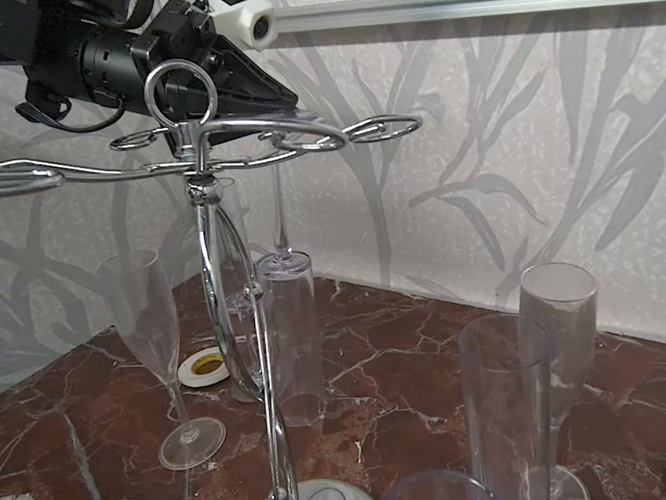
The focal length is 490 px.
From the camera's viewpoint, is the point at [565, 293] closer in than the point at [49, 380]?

Yes.

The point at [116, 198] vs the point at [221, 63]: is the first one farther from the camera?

Yes.

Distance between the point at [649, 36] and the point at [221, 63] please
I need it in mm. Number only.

441

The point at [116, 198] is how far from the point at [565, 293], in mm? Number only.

793

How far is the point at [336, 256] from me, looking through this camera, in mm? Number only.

886

